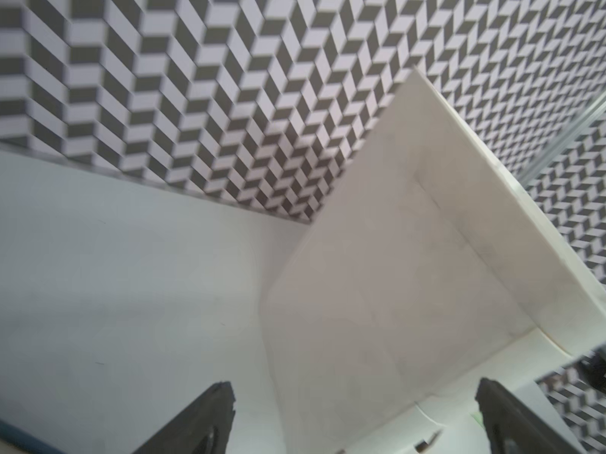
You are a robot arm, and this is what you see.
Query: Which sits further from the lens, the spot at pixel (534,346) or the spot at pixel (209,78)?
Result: the spot at pixel (209,78)
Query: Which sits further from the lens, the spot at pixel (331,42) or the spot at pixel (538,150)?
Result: the spot at pixel (538,150)
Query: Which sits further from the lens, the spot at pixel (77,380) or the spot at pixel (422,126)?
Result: the spot at pixel (77,380)
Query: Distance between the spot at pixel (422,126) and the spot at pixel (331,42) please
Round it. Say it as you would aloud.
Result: twenty-eight centimetres
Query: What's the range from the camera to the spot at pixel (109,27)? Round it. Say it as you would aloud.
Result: thirty-one centimetres
